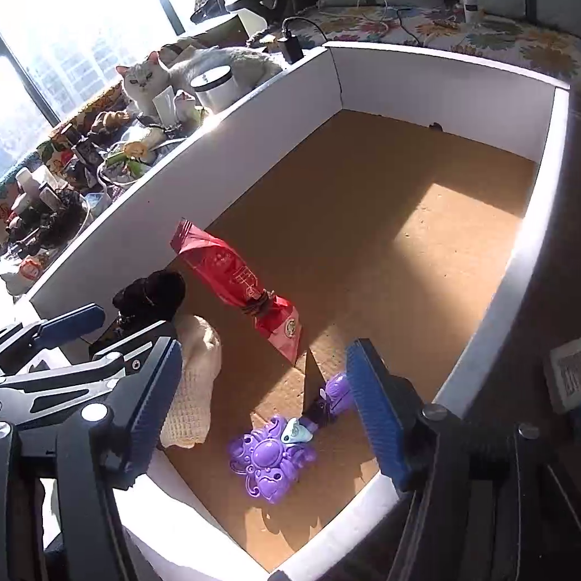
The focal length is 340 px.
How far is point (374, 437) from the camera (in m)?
0.081
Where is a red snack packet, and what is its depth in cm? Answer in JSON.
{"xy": [207, 254], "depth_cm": 23.5}
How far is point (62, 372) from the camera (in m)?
0.134
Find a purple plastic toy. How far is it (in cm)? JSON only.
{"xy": [269, 455], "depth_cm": 19.4}
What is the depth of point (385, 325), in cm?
24.4
